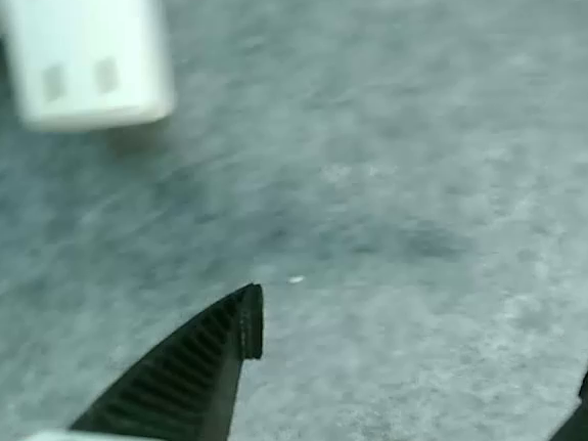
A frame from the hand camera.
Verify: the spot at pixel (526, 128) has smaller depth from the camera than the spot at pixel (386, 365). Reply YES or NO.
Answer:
YES
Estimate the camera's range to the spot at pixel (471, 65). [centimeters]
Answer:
About 12.2 centimetres
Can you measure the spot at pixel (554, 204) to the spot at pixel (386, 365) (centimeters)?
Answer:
About 7.1 centimetres
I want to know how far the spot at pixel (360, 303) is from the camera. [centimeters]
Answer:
About 14.2 centimetres
